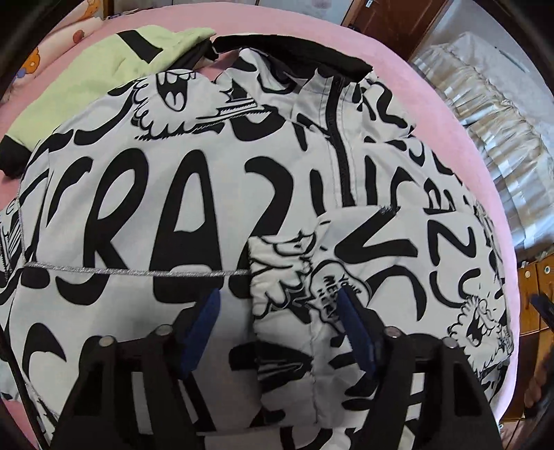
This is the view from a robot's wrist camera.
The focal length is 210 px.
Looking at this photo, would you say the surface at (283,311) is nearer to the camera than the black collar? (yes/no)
Yes
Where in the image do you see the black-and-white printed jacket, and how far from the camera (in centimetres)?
(194,194), 14cm
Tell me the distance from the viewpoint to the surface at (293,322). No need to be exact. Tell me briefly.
Relative to the camera, the surface at (293,322) sits at a depth of 11cm.
